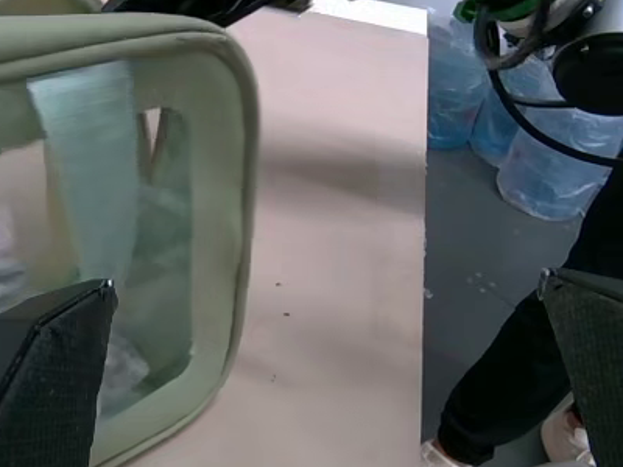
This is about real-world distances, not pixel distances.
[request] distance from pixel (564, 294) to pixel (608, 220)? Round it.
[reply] 0.71 m
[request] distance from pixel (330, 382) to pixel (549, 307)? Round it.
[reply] 0.17 m
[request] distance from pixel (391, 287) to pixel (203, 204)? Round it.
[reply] 0.15 m
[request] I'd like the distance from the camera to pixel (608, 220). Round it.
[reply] 0.74 m
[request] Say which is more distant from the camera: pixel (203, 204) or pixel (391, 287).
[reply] pixel (391, 287)
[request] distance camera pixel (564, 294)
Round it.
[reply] 0.10 m
